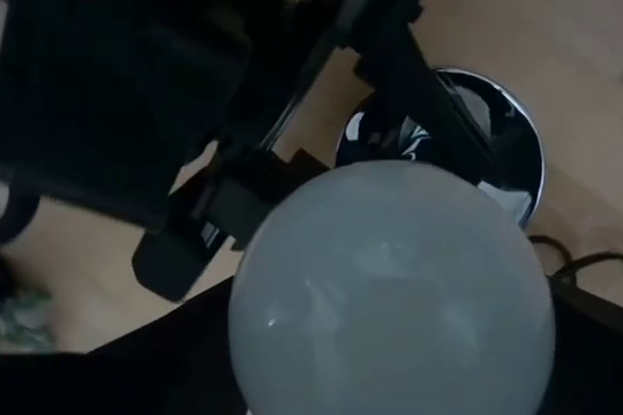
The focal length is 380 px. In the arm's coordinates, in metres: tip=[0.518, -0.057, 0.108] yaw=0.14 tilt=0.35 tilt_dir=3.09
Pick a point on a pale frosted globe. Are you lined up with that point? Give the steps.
Pale frosted globe: pixel (393, 293)
Where the gripper would land: (389, 275)
Error right in the picture ≈ 0.012 m
Error up in the picture ≈ 0.018 m (as if seen from straight overhead; perspective puts the point's pixel below the landing spot)
Picture right, in the arm's axes = (cos(yaw), sin(yaw)) = (cos(0.14), sin(0.14)) = (0.990, 0.140)
Picture up, in the arm's axes = (-sin(yaw), cos(yaw)) = (-0.140, 0.990)
Move = error right × picture right + error up × picture up = 0.012 × (0.990, 0.140) + 0.018 × (-0.140, 0.990) = (0.009, 0.019) m
Target = tip + move = (0.518, -0.057) + (0.009, 0.019) = (0.527, -0.038) m
Distance to move = √(0.009² + 0.019²) = 0.021 m
Lined up (within 0.02 m)? 0.021 ≥ 0.02, so no
